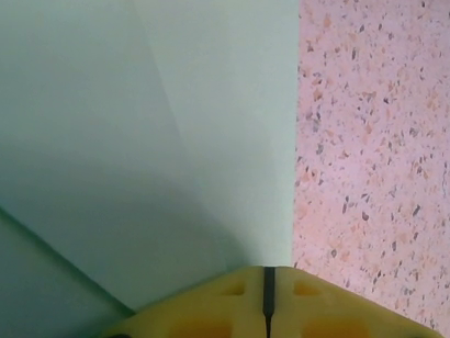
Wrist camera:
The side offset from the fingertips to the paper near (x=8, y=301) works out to 3.8cm left.
